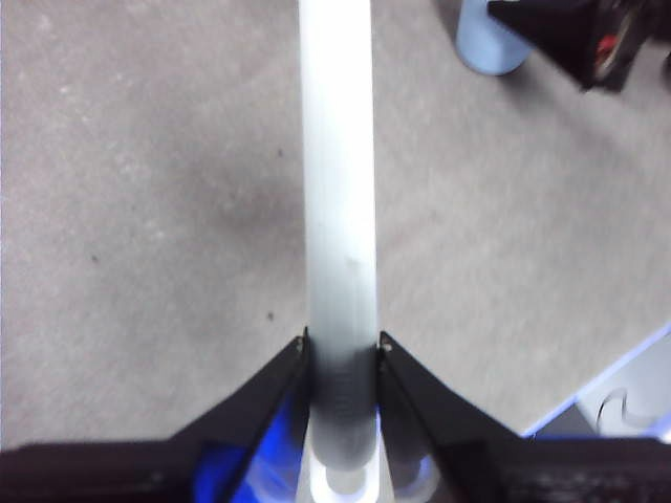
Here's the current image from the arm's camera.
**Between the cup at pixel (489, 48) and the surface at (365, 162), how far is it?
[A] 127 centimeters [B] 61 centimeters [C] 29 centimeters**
C

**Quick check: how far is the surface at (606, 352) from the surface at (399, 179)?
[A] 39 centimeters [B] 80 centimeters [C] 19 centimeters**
C

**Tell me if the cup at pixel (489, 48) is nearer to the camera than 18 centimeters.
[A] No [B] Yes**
A

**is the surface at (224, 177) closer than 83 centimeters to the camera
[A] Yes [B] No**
A

